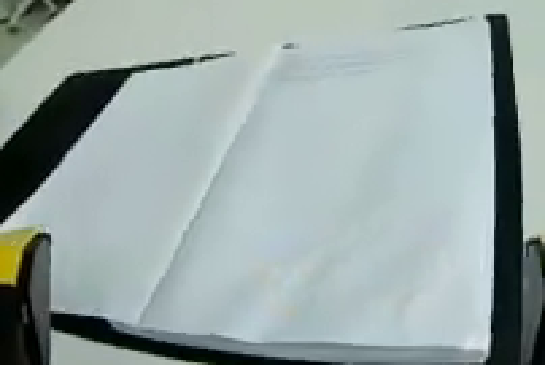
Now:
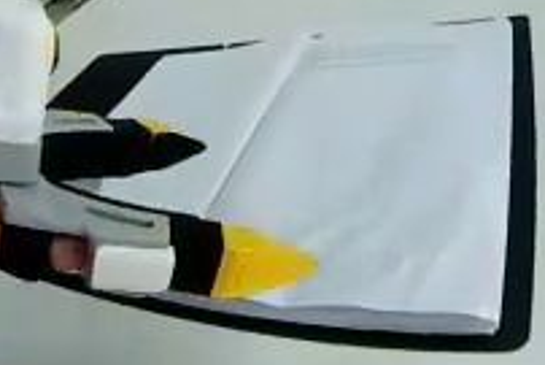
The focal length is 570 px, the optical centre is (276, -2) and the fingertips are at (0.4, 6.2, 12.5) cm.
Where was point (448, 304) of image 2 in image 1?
[435, 334]
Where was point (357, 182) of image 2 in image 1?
[337, 205]
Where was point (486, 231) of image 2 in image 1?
[472, 253]
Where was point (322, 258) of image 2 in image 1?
[303, 288]
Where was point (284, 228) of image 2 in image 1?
[263, 257]
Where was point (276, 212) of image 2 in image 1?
[254, 240]
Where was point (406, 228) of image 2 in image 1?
[389, 253]
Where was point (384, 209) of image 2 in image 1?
[366, 233]
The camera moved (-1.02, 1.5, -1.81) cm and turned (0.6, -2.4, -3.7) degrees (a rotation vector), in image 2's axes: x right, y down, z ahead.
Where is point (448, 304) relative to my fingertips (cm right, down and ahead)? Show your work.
Match in image 1: (435, 334)
Lens distortion: too large to triangulate
Depth ≈ 23.2 cm
Right of the camera ≈ 8.1 cm
Down from the camera ≈ 14.4 cm
From the fingertips = (right, down, depth) - fingertips = (8.1, 14.4, 23.2) - (0.4, 6.2, 12.5) = (7.7, 8.2, 10.7) cm
Between the fingers? no
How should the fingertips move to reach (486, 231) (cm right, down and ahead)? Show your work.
Match in image 1: (472, 253)
Lens distortion: too large to triangulate
Depth ≈ 26.5 cm
Right of the camera ≈ 11.0 cm
Down from the camera ≈ 12.1 cm
From the fingertips = (right, down, depth) - fingertips = (11.0, 12.1, 26.5) - (0.4, 6.2, 12.5) = (10.6, 5.9, 14.0) cm
Between the fingers? no
